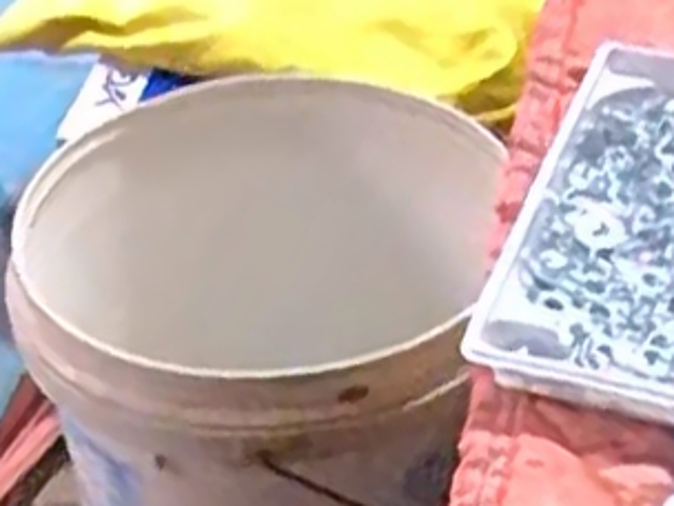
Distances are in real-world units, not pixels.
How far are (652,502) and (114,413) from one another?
0.326 m

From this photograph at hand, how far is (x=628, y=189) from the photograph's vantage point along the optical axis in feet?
1.996

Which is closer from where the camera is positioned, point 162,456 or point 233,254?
point 162,456

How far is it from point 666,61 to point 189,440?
0.315 meters

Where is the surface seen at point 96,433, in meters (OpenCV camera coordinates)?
(-0.132, 0.098, 0.762)

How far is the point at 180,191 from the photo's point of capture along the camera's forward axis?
3.141 feet

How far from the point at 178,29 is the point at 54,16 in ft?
0.332

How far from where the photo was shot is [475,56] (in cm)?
92.5

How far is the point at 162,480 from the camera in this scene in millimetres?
775

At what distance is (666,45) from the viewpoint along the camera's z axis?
2.197 ft

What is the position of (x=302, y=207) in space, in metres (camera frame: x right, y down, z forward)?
(-0.024, -0.032, 0.957)

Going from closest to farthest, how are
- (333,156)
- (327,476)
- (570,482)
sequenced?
(570,482) → (327,476) → (333,156)

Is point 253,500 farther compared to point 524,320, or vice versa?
point 253,500

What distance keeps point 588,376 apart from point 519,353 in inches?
1.06

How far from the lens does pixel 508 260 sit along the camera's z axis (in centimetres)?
57.0

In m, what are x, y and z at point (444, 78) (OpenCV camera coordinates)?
(0.072, -0.117, 0.913)

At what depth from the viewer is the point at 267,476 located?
73.7 cm

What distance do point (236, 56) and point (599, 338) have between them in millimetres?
535

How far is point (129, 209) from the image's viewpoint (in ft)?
3.139

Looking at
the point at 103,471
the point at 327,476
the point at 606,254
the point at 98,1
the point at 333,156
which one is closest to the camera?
the point at 606,254

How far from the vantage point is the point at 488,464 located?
1.687 ft

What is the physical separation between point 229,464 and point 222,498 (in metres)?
0.039

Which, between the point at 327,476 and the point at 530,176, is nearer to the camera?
the point at 530,176
